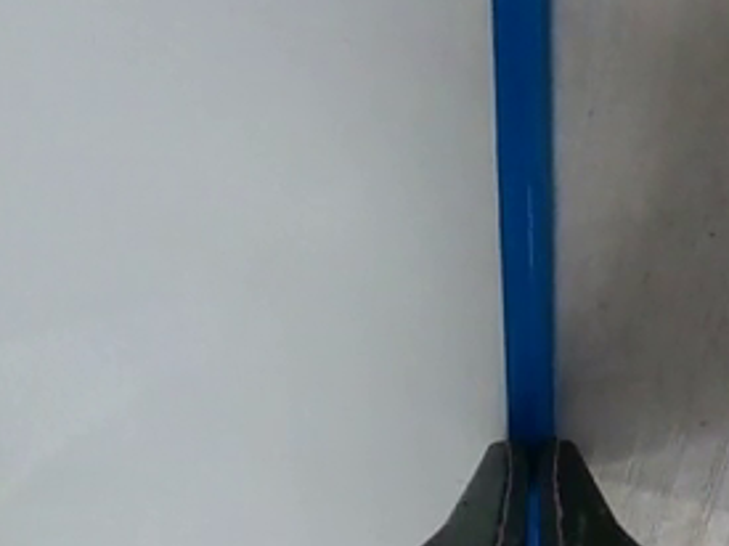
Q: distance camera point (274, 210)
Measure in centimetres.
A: 15.8 centimetres
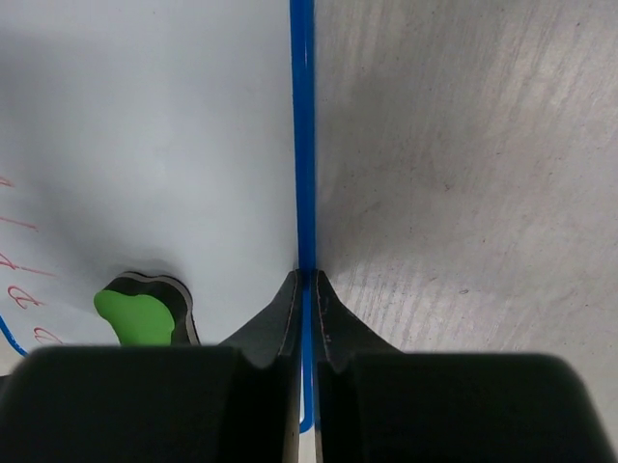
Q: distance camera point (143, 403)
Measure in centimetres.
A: 3.1 centimetres
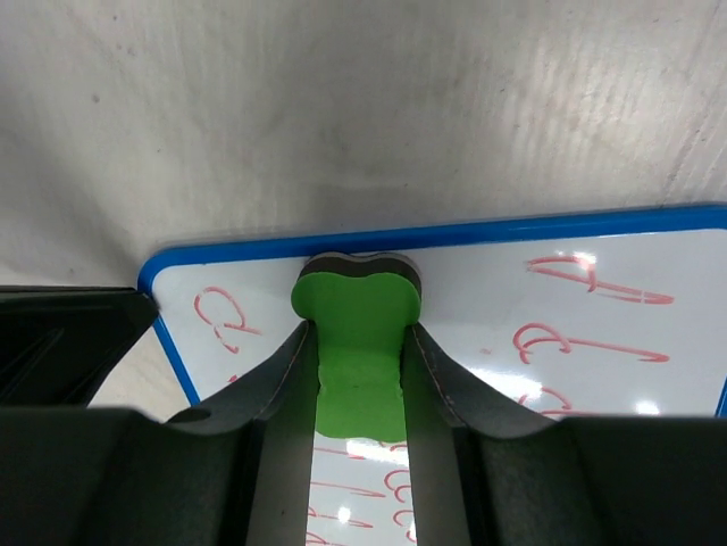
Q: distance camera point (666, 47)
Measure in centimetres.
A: 10.7 centimetres
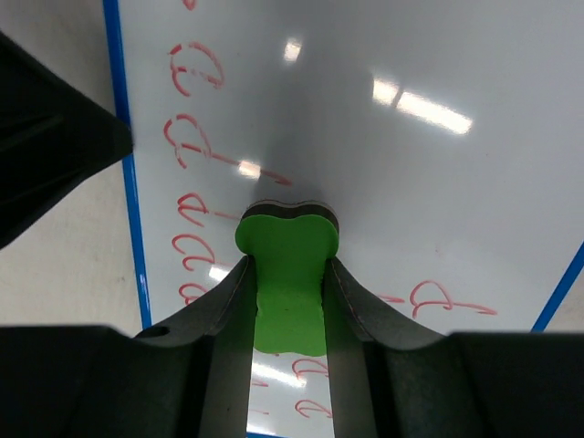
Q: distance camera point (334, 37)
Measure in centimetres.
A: 12.9 centimetres
